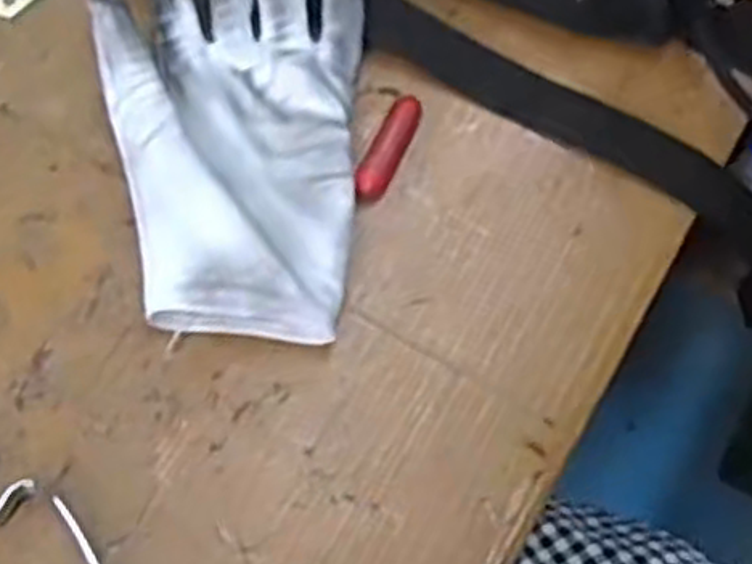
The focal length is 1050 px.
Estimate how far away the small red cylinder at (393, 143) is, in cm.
43.5
